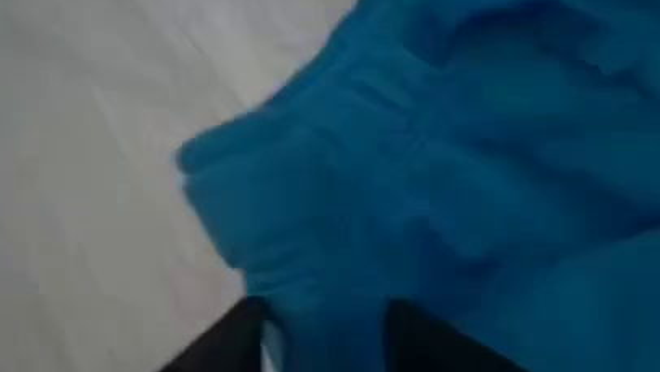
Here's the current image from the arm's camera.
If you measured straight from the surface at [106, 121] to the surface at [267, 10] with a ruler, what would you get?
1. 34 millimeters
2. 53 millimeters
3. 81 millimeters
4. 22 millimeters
3. 81 millimeters
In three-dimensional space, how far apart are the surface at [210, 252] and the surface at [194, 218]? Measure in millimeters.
15 millimeters
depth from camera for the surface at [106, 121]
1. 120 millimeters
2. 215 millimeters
2. 215 millimeters
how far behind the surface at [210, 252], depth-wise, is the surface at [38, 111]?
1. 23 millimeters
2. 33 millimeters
2. 33 millimeters
